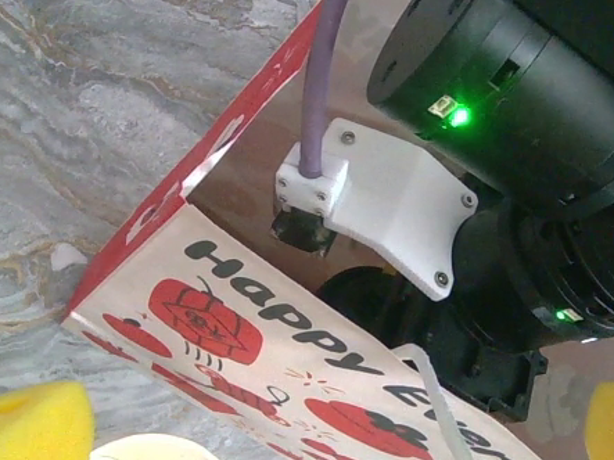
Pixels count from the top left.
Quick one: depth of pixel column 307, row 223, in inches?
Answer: Maybe 7.8 inches.
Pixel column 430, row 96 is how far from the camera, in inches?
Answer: It's 4.6 inches away.
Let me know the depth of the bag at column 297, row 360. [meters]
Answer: Around 0.201 meters.
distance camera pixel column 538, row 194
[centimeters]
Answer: 13.2 centimeters or so.
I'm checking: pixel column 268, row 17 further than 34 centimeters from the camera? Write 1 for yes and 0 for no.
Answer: 1
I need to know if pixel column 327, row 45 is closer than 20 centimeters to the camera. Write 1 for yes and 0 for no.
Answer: 1
